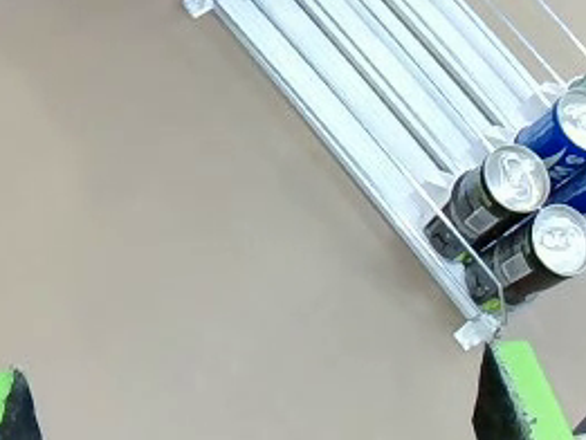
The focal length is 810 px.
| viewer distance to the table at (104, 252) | 0.60 m |
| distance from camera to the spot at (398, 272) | 0.65 m |
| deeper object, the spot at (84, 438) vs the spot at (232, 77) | the spot at (232, 77) |
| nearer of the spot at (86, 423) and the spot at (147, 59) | the spot at (86, 423) |
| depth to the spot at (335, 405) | 0.61 m |
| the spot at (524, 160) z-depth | 0.57 m |
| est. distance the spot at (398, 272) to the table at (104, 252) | 0.23 m |
